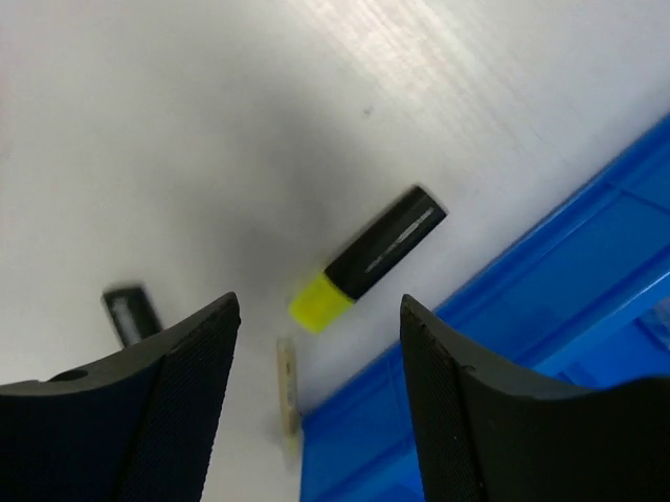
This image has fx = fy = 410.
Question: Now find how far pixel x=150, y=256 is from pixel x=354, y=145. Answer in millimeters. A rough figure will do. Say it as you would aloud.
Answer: one hundred thirty-four millimetres

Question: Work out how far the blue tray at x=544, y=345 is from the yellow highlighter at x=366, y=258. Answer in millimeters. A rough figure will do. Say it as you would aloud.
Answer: ninety-seven millimetres

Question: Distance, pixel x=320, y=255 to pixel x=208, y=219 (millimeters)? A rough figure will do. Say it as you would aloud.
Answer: sixty-seven millimetres

